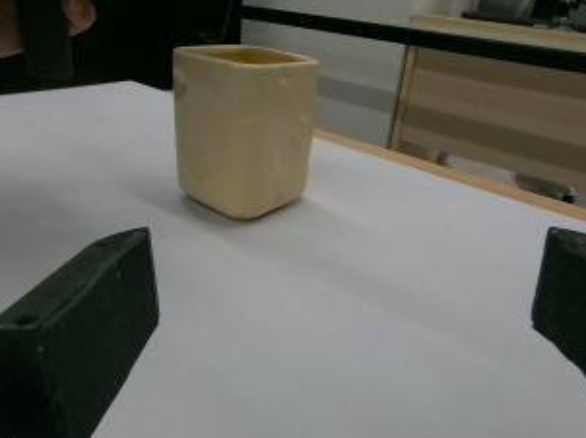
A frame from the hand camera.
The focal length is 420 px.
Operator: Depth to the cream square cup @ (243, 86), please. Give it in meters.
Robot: approx. 0.253 m
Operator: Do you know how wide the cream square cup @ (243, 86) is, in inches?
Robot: approx. 3.8 in
